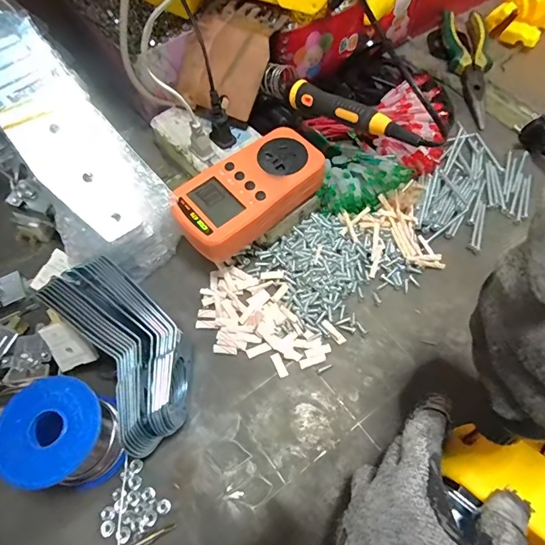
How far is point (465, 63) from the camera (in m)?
0.47
